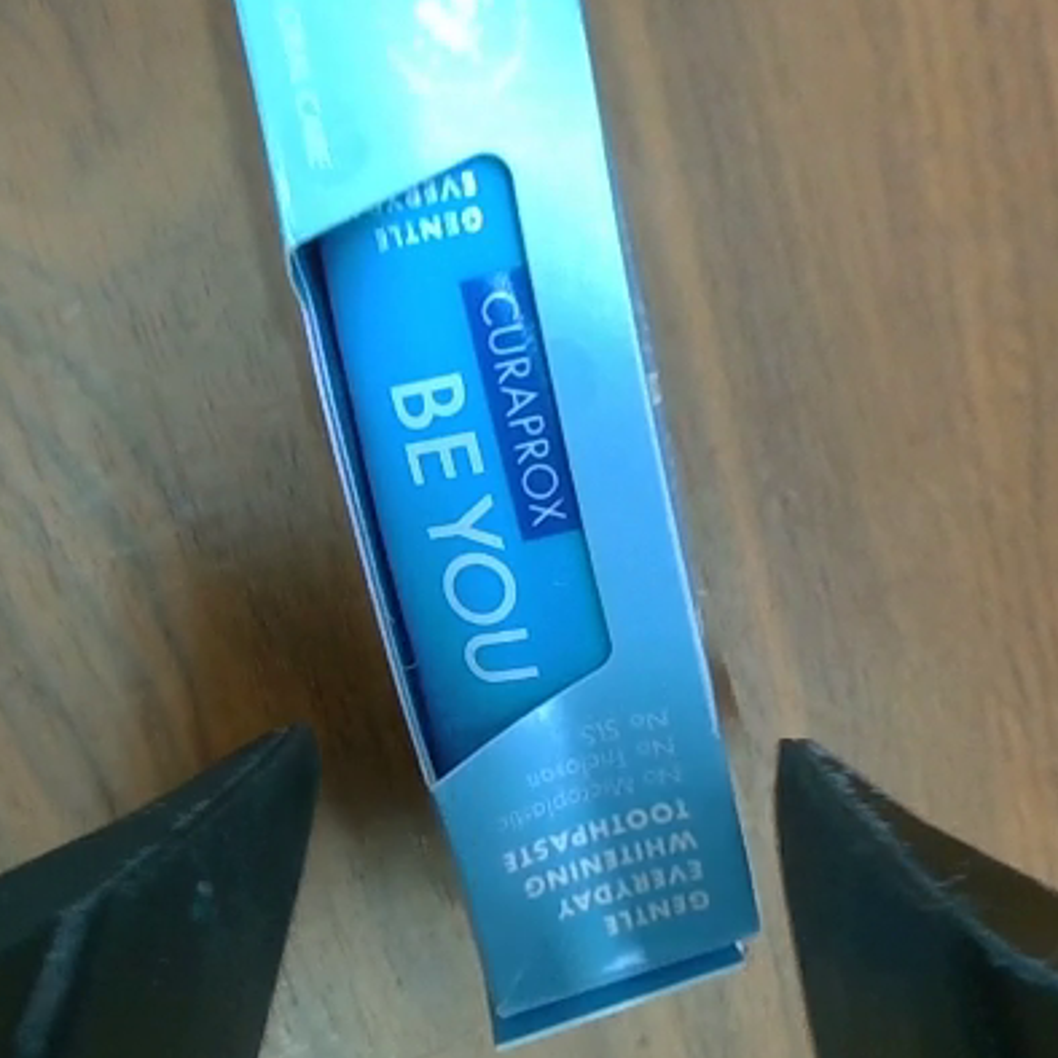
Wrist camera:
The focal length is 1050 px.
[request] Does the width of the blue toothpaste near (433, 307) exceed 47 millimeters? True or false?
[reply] False.
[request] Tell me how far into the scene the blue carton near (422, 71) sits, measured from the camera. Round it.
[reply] 5 inches.
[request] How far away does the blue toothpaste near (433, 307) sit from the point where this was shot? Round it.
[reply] 5 inches.
